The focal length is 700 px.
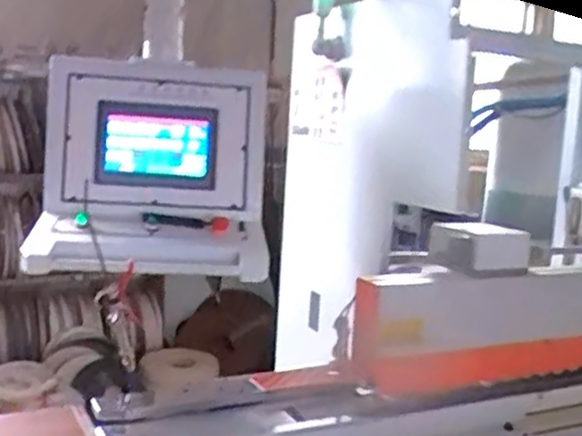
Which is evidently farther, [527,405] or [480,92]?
[480,92]

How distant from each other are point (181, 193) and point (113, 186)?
5.91 inches

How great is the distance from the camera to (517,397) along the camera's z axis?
146.7 cm

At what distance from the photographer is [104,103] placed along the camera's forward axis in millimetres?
1520

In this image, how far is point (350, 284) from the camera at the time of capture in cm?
179.8

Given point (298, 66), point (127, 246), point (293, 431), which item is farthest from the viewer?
point (298, 66)

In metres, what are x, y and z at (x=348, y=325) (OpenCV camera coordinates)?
(0.111, 0.210, 1.373)

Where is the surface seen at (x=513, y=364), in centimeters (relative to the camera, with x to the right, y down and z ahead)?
(46.2, 30.4, 146.0)

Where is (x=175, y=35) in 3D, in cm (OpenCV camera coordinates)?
(-25.4, -40.3, 155.4)

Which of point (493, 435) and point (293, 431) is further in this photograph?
point (493, 435)

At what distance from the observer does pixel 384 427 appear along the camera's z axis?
1.316 m

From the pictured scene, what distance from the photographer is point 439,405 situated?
136.5 cm

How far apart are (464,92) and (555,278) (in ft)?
1.492

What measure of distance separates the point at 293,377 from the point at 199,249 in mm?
337

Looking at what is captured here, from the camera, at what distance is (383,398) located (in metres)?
1.370

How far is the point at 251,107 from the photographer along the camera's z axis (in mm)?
1598

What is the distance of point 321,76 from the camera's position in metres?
1.701

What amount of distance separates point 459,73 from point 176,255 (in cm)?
67.2

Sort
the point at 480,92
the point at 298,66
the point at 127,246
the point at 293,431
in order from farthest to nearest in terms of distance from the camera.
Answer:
the point at 480,92 → the point at 298,66 → the point at 127,246 → the point at 293,431

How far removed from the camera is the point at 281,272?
83.35 inches

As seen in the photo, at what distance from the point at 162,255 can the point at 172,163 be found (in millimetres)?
231

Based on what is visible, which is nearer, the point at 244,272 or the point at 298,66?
the point at 244,272

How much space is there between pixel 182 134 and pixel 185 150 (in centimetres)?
3.6
